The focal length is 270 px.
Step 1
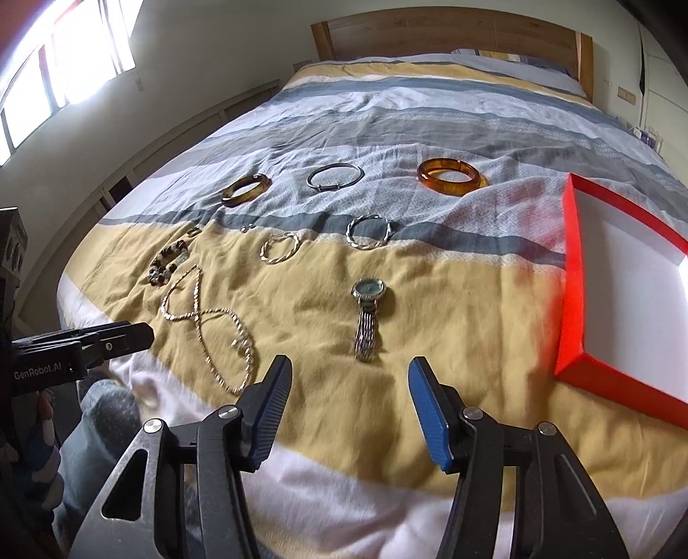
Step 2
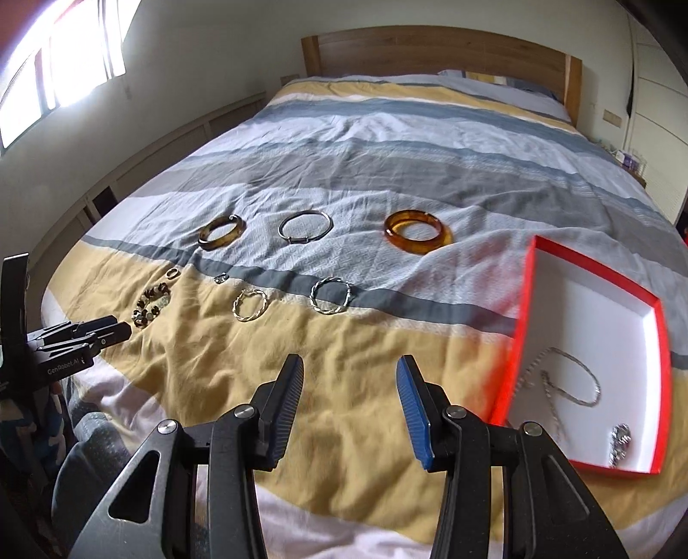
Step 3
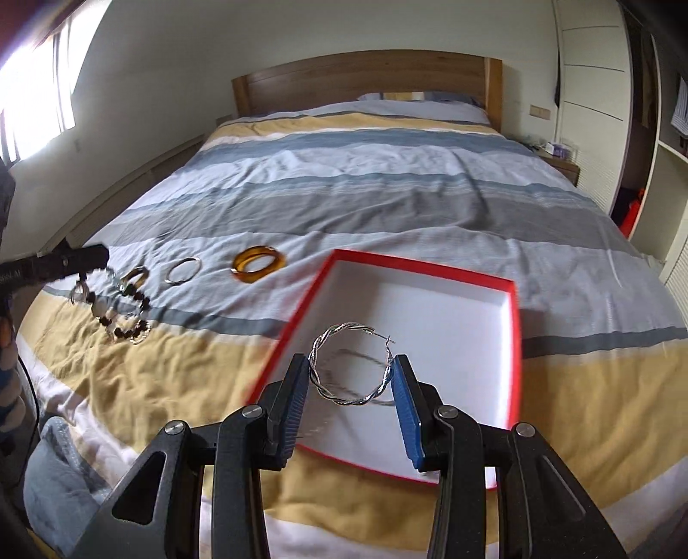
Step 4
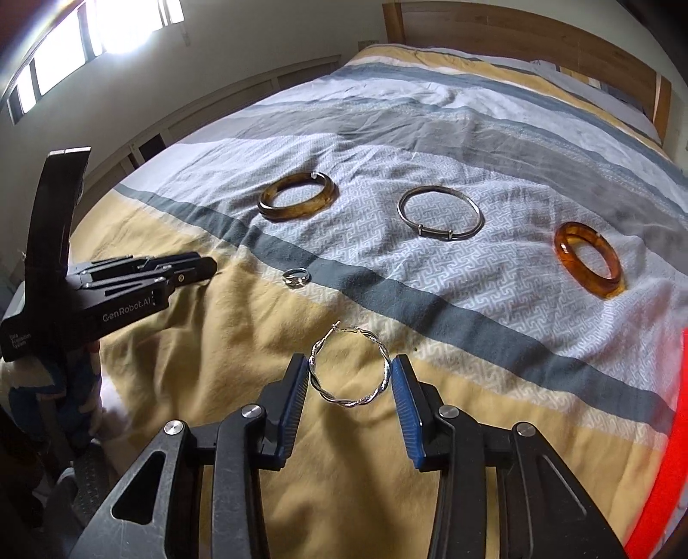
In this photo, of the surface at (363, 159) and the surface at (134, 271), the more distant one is the surface at (363, 159).
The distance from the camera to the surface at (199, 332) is 15.8 cm.
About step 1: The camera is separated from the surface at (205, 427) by 6.3 cm.
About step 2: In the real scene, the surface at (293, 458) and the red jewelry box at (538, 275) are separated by 28.6 cm, point to point.
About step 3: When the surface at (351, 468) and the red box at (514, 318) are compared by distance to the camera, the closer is the surface at (351, 468).
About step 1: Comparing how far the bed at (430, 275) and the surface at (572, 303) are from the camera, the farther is the bed at (430, 275).
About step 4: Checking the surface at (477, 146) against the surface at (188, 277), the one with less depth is the surface at (188, 277).
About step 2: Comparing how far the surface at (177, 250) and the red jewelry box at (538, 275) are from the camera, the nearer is the red jewelry box at (538, 275).
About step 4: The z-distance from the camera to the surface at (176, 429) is 6.2 cm.
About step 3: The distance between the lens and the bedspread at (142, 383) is 22.5 cm.
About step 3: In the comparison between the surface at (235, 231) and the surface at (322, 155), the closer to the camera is the surface at (235, 231).
